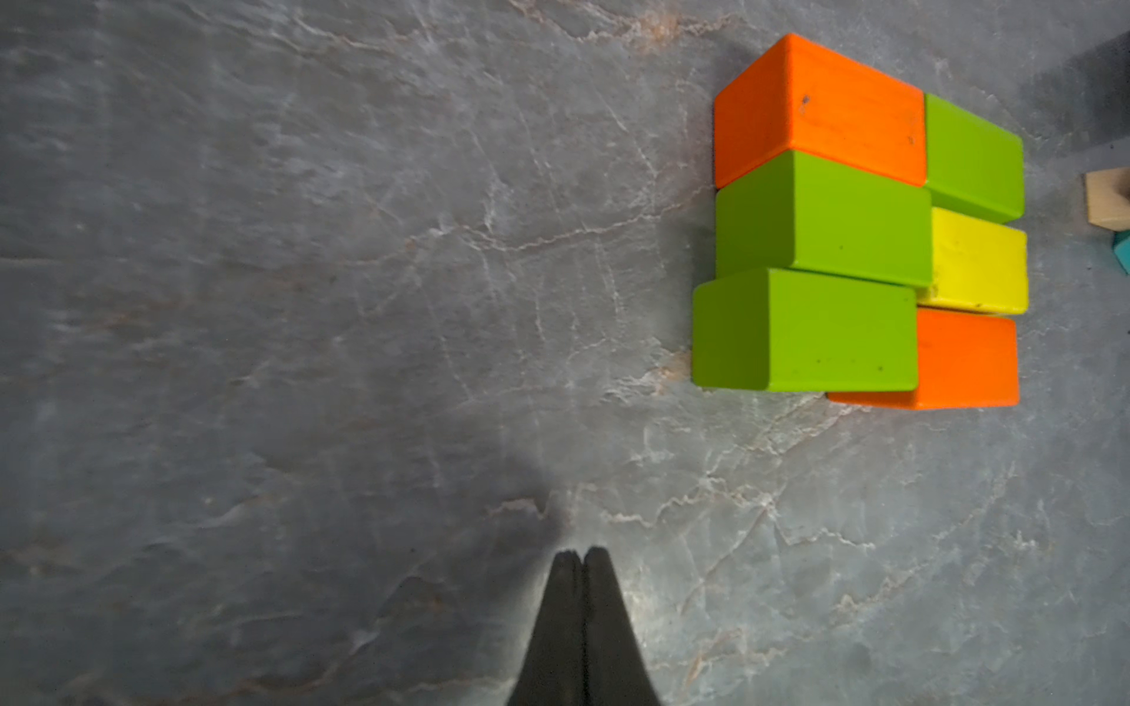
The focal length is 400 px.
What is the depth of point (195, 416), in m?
0.080
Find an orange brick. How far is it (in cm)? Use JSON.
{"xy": [810, 101], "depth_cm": 10.6}
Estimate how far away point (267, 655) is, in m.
0.083
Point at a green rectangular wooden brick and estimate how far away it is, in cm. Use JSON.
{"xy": [974, 155], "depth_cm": 13.5}
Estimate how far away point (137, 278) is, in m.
0.078
